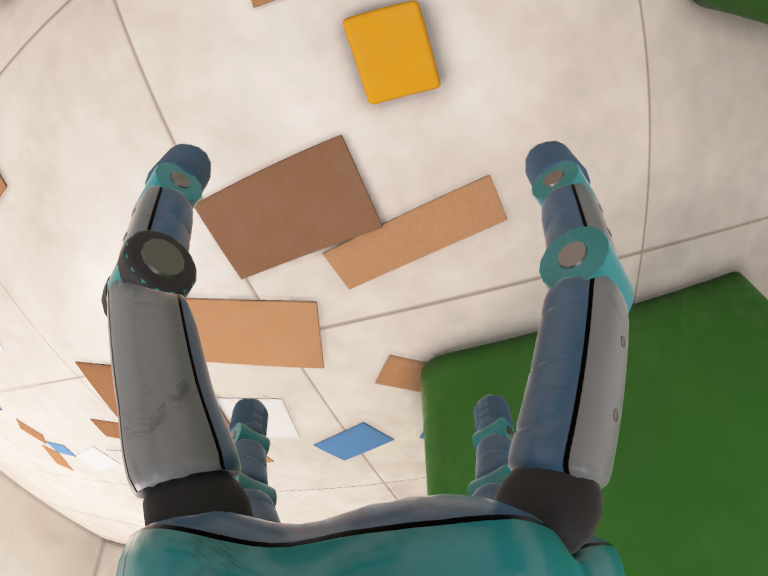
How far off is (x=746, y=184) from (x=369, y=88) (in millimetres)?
634

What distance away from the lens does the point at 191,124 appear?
1.270 feet

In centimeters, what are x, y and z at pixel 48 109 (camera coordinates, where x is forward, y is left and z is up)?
(34.2, 47.2, 25.1)

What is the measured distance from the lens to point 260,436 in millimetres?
134

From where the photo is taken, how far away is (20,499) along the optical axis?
159.2 centimetres

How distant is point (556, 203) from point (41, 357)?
107.9 centimetres

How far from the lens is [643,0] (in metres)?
0.28

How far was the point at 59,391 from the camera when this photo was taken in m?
0.74

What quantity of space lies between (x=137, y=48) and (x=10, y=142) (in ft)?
1.00

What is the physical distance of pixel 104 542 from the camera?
7.171ft

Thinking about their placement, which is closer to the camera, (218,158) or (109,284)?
(109,284)

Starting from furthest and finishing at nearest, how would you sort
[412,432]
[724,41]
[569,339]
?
[412,432] → [724,41] → [569,339]

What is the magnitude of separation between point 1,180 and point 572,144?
0.88 metres

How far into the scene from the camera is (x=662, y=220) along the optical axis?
1.537 feet

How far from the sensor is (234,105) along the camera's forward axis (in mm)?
378

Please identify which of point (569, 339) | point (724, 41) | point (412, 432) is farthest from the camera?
point (412, 432)

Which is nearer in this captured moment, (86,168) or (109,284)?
(109,284)

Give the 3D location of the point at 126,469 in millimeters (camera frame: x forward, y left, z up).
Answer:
(39, 35, -25)

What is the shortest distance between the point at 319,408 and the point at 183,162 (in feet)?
2.29

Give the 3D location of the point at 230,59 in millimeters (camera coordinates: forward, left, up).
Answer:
(345, 171, 254)

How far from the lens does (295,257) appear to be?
0.50 m

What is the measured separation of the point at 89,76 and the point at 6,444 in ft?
6.65

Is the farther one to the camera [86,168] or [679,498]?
[86,168]
